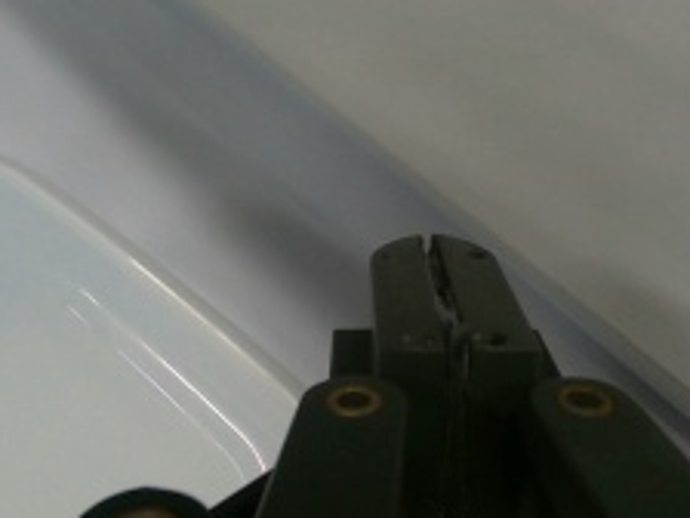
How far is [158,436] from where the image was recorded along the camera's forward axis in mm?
174

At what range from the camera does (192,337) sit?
18.2 centimetres

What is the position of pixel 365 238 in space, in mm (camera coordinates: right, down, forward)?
(6, -6, 186)

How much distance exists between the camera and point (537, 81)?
0.596 ft

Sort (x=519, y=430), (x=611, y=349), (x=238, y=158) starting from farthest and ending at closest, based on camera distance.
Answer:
(x=238, y=158) → (x=611, y=349) → (x=519, y=430)

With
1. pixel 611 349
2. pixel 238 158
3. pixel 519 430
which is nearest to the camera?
pixel 519 430

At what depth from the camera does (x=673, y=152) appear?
0.553 ft

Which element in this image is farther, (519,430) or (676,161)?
(676,161)

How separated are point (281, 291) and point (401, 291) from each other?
0.308 ft

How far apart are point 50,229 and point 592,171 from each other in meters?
0.15

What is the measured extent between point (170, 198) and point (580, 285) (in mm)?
118

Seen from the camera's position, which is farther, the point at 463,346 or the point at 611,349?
the point at 611,349

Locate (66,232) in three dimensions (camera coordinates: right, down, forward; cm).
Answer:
(-8.2, -0.8, 20.1)

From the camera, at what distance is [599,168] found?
0.557 ft

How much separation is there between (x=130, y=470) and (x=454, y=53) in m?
0.14

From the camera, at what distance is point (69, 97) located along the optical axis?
221 millimetres

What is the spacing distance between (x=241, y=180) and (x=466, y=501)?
0.14 meters

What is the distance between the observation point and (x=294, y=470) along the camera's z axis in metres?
0.06

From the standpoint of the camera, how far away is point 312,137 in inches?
7.91

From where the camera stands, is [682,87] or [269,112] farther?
[269,112]

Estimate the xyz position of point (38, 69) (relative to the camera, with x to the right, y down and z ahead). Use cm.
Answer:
(-10.2, -6.4, 22.7)

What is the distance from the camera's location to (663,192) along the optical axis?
0.17m

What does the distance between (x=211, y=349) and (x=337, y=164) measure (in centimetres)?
6.4
